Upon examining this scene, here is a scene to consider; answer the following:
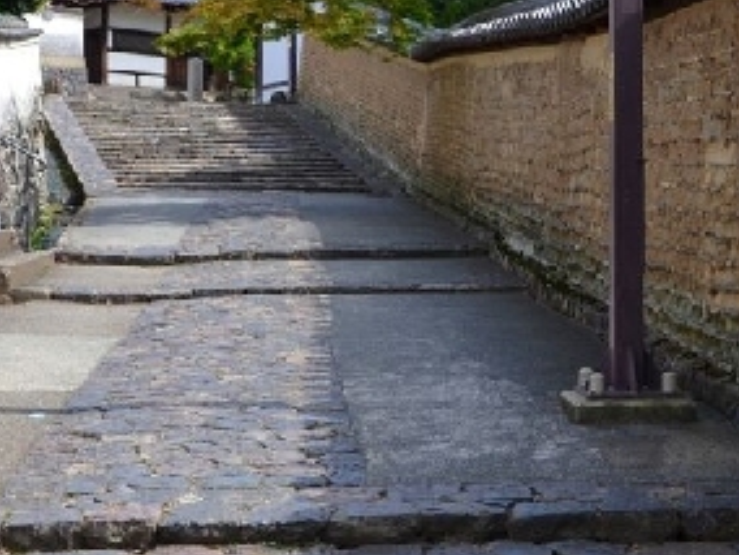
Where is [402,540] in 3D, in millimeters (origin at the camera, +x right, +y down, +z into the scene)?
(140, 1074, 6056)

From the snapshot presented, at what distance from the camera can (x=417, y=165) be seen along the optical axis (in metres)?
20.0

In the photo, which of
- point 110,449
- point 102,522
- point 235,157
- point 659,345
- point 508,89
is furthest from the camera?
point 235,157

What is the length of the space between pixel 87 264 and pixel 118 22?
24901mm

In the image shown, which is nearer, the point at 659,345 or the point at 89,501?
the point at 89,501

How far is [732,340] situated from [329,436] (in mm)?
2271

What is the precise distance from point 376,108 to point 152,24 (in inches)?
671

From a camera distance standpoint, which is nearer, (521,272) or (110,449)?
(110,449)

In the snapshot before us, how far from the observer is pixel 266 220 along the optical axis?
18.3 metres

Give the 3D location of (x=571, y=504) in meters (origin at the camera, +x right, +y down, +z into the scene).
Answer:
(0.85, 0.95, 6.14)

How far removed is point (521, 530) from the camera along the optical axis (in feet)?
19.7

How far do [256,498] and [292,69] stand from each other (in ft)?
94.7

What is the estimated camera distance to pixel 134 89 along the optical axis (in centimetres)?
3189

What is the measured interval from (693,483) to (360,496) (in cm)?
149

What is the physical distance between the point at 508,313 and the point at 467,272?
7.79 ft

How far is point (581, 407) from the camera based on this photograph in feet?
25.4

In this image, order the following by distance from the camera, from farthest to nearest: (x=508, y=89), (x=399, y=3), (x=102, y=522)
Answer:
(x=399, y=3) > (x=508, y=89) > (x=102, y=522)

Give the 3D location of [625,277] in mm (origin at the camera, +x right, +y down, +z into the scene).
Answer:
(1395, 1, 7886)

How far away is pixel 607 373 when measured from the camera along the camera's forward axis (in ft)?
26.0

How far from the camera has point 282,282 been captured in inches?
536

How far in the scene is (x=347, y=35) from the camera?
61.2 ft

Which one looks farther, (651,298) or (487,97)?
(487,97)

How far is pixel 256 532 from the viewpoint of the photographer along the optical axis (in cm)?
603
